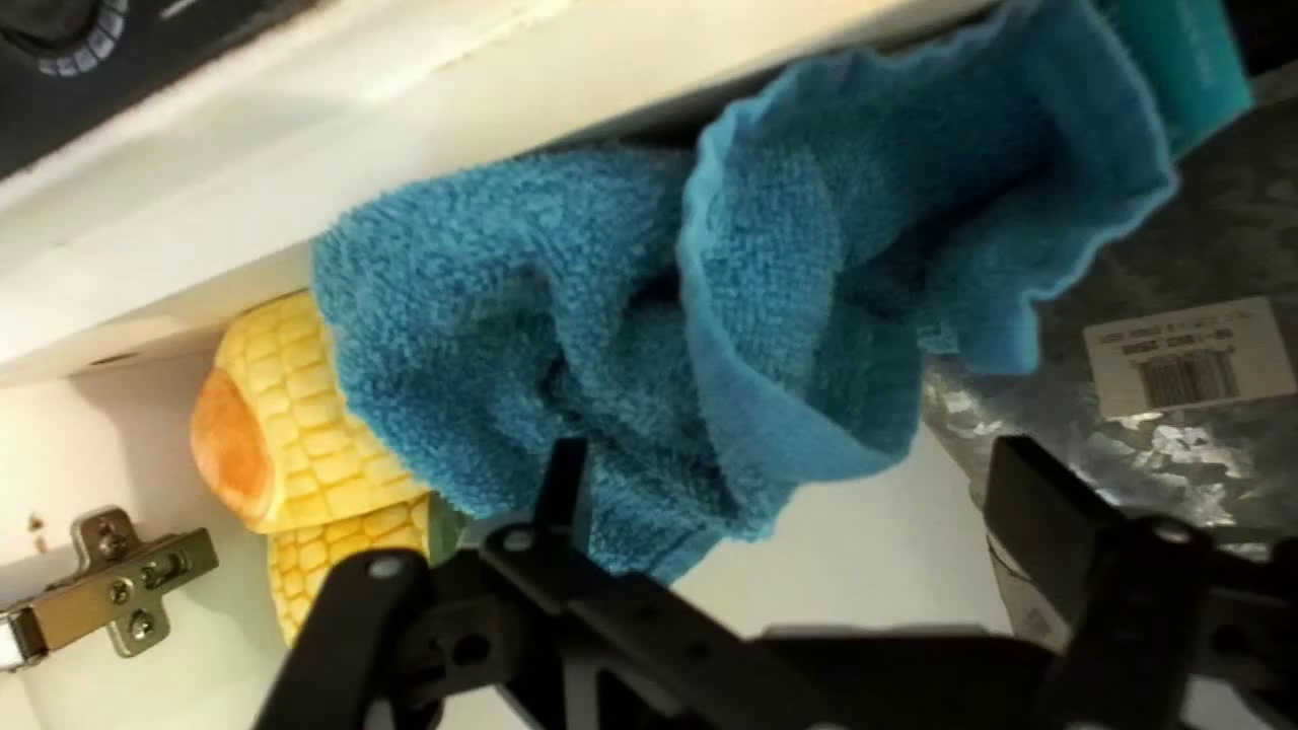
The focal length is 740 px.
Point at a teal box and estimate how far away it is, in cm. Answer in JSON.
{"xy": [1181, 71], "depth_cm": 12.0}
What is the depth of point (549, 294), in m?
0.142
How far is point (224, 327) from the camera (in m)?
0.255
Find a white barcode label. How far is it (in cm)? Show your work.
Position in the image: (1193, 354)
Edge pixels: (1182, 309), (1198, 405)
Size in pixels = √((1198 − 1182)² + (405 − 309)²) = 97 px
Physical size ≈ 3.1 cm
Depth = focal length × physical size / size in pixels = 740 × 3.1 / 97 = 23.6 cm
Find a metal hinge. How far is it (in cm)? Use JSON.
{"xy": [127, 594], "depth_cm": 24.2}
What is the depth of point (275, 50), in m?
0.118
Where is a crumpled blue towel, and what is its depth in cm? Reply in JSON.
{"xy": [608, 334], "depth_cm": 14.2}
